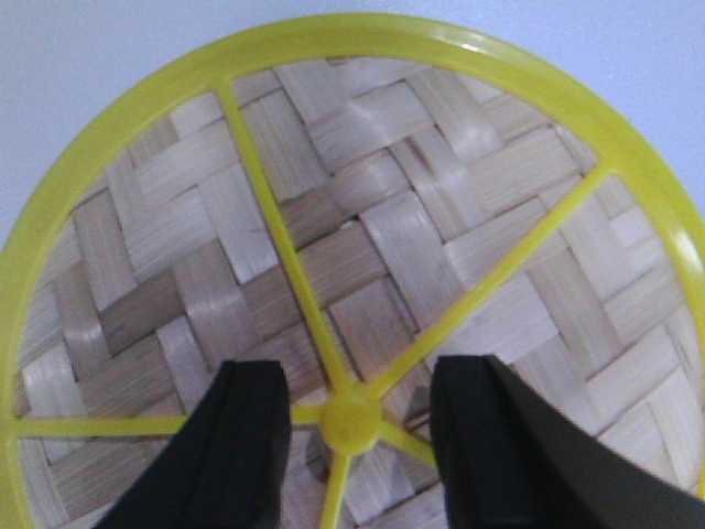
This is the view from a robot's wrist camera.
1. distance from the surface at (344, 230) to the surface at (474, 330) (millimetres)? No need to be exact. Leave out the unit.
39
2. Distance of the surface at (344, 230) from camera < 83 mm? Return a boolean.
False
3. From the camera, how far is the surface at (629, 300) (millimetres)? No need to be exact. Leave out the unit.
140
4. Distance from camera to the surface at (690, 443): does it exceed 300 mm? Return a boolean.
False
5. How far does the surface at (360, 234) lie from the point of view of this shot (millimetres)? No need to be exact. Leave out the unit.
133
